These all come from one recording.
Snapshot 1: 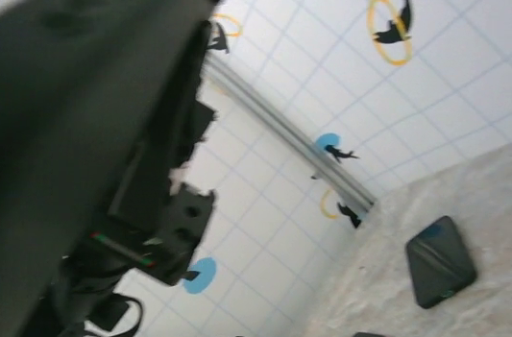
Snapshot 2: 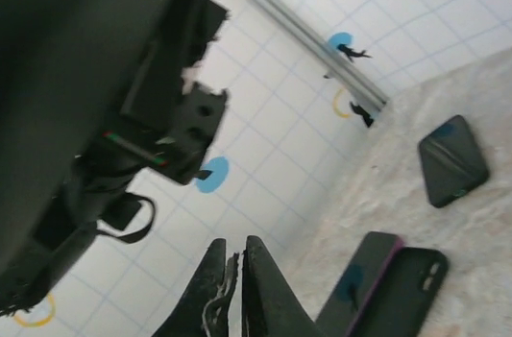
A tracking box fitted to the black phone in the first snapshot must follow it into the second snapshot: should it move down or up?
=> up
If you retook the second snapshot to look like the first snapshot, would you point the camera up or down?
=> up
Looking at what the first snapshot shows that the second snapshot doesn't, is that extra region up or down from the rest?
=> up
